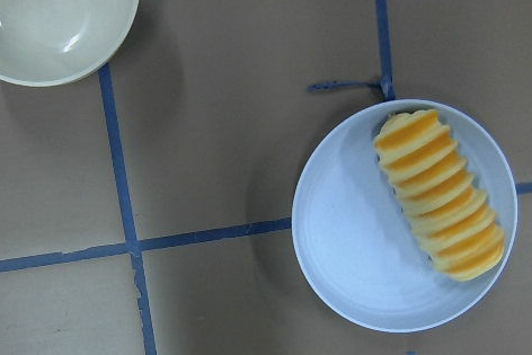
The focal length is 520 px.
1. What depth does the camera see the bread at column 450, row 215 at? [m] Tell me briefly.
The camera is separated from the bread at column 450, row 215 by 0.432 meters.
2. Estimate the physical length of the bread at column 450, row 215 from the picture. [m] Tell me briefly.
Tip to tip, the bread at column 450, row 215 measures about 0.152 meters.
